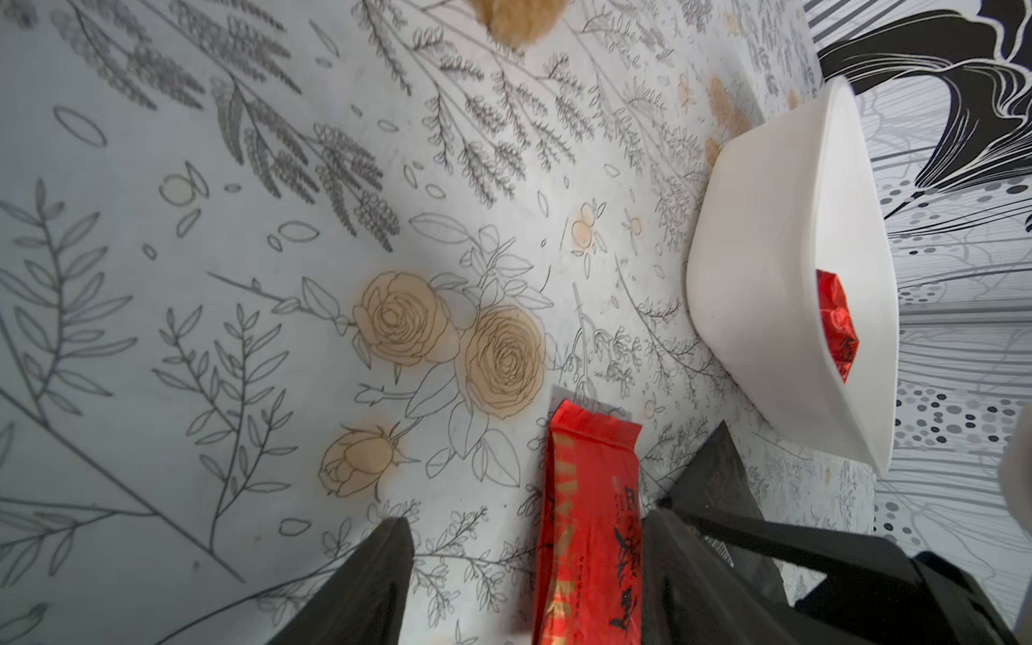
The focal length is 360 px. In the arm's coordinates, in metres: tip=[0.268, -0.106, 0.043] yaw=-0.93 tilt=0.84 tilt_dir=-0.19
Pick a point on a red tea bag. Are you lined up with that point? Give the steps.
Red tea bag: at (589, 540)
Going straight down, the gripper lands at: (457, 491)
Gap right in the picture ≈ 0.044 m
Gap up in the picture ≈ -0.021 m
Picture right, in the arm's axes = (cos(yaw), sin(yaw)) = (cos(-0.93), sin(-0.93)) = (0.598, -0.802)
Picture up, in the arm's axes = (-sin(yaw), cos(yaw)) = (0.802, 0.598)
Move = gap right * picture right + gap up * picture up = 0.044 * (0.598, -0.802) + (-0.021) * (0.802, 0.598) = (0.009, -0.048) m
Goal = tip + move = (0.268, -0.106) + (0.009, -0.048) = (0.277, -0.154) m
Length of the move = sqrt(0.009^2 + (-0.048)^2) = 0.049 m
Lined up (within 0.02 m)? 0.049 >= 0.02, so no
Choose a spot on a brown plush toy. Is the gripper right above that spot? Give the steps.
Brown plush toy: at (517, 21)
Going straight down, the gripper lands at: (457, 491)
Gap right in the picture ≈ 0.011 m
Gap up in the picture ≈ 0.147 m
Picture right, in the arm's axes = (cos(yaw), sin(yaw)) = (cos(-0.93), sin(-0.93)) = (0.598, -0.802)
Picture up, in the arm's axes = (-sin(yaw), cos(yaw)) = (0.802, 0.598)
Move = gap right * picture right + gap up * picture up = 0.011 * (0.598, -0.802) + 0.147 * (0.802, 0.598) = (0.124, 0.079) m
Goal = tip + move = (0.268, -0.106) + (0.124, 0.079) = (0.392, -0.027) m
Length of the move = sqrt(0.124^2 + 0.079^2) = 0.147 m
Lined up (within 0.02 m)? 0.147 >= 0.02, so no
